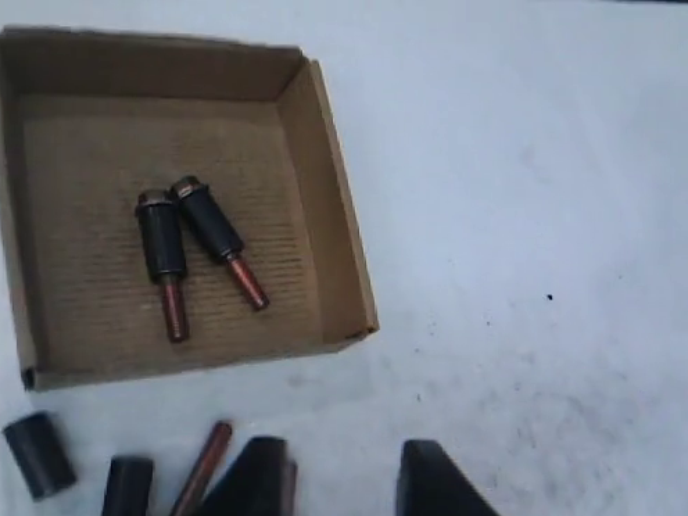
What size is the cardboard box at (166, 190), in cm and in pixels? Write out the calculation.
Actual size ~ 15.4 cm
Endpoints: (0, 213), (342, 166)
Apparent size = sqrt((342 - 0)**2 + (213 - 166)**2) = 345 px
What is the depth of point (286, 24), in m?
0.404
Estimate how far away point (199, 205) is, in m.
0.327
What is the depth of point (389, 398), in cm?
35.5
